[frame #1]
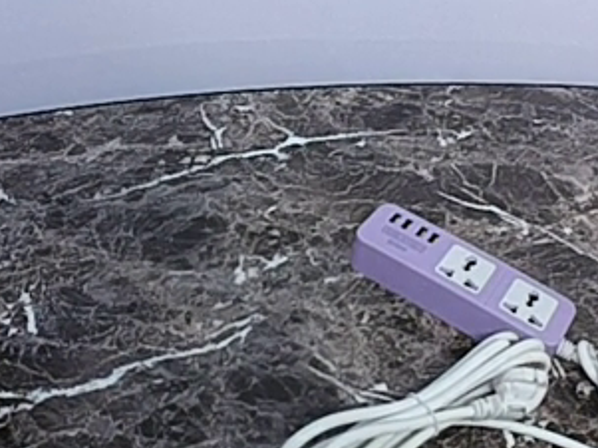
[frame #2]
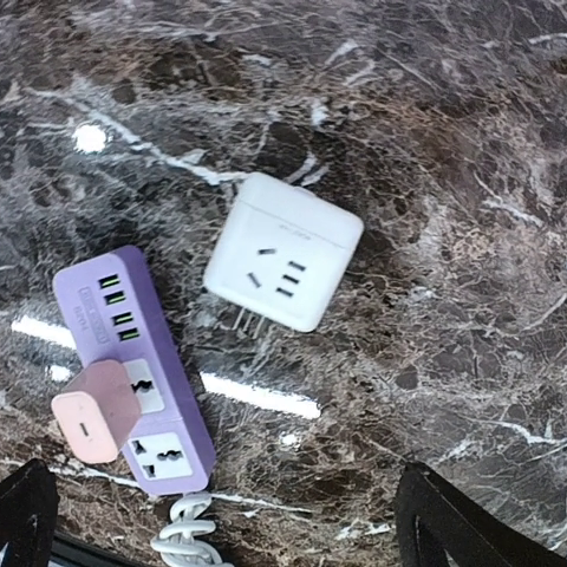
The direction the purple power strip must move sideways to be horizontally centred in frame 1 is left.
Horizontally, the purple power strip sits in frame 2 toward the left.
